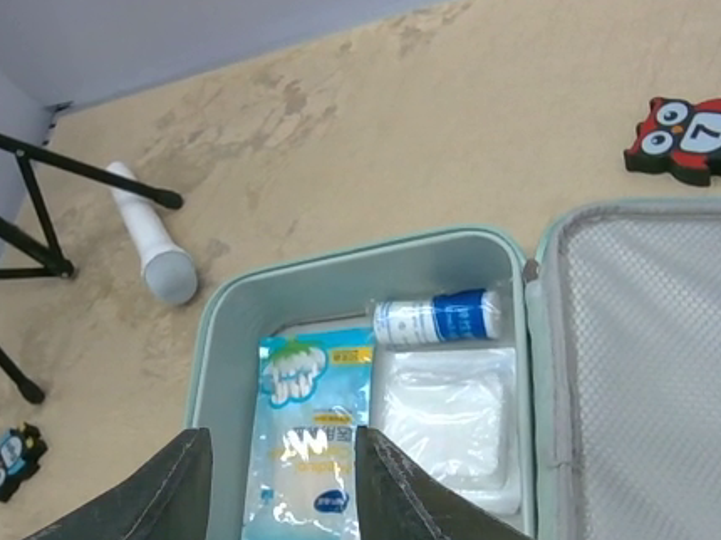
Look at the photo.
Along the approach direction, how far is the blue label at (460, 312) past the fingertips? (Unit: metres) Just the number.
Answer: 0.21
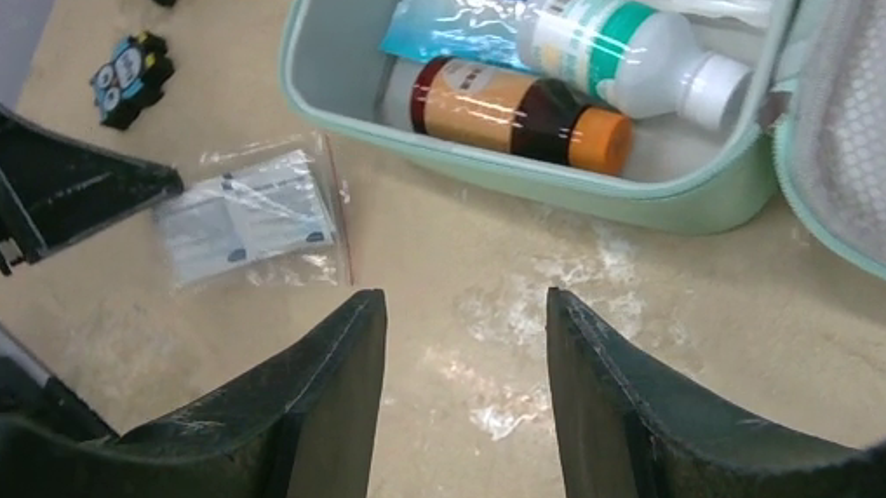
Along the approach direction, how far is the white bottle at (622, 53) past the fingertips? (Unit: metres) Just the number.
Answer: 0.15
